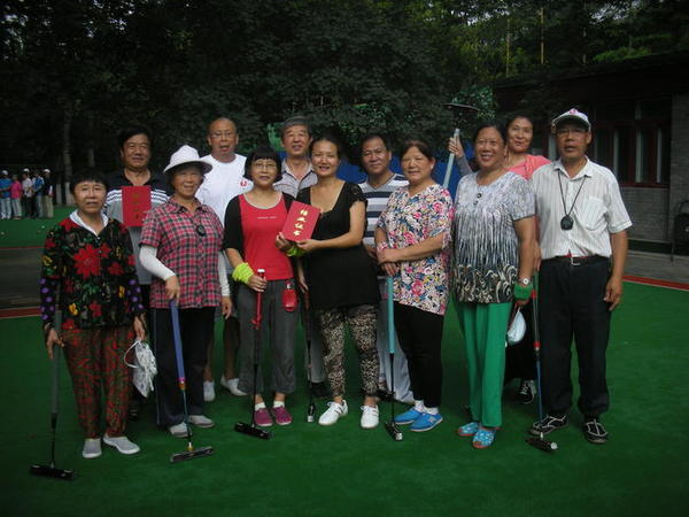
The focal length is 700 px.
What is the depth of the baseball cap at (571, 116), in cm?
346.7
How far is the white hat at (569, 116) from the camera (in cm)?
341.6
